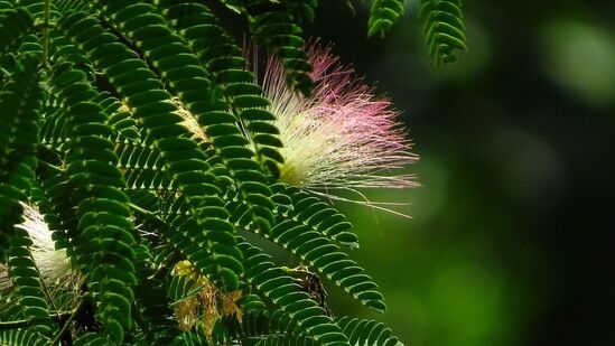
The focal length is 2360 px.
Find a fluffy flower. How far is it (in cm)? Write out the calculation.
Pixel: (336, 130)
Edges: (267, 66), (403, 187)
Apparent size = √((403 − 267)² + (187 − 66)²) = 182 px
True size ≈ 4.0 cm
Distance from the camera = focal length × true size / apparent size = 2360 × 4.0 / 182 = 51.9 cm
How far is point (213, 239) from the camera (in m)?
0.382
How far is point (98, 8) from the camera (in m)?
0.381
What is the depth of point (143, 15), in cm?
37.6
